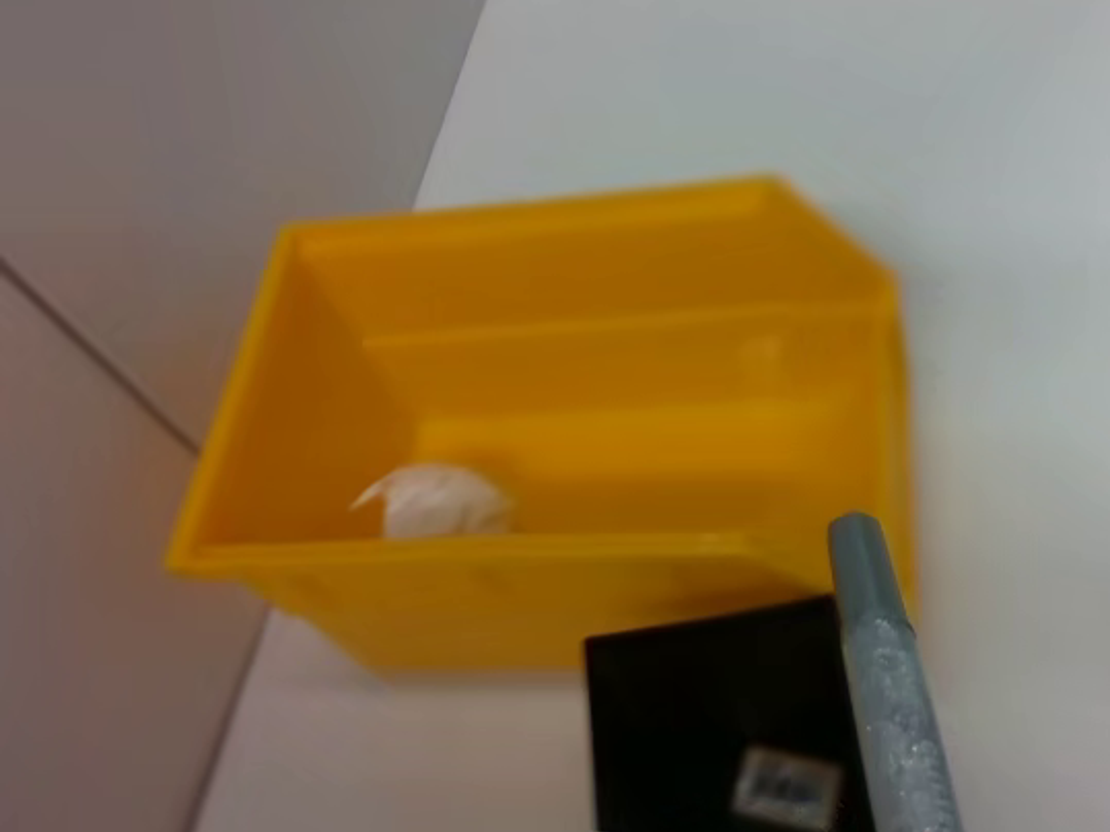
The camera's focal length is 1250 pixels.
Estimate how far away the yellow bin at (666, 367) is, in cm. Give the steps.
Physical size ≈ 16.5 cm
Opposite edges: (511, 207), (557, 666)
Size in the image = √((557 - 511)² + (666 - 207)²) = 461 px
Distance from the camera = focal length · physical size / size in the image = 1250 · 16.5 / 461 = 44.7 cm
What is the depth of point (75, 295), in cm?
41.7
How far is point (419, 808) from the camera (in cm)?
44.8
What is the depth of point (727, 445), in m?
0.50
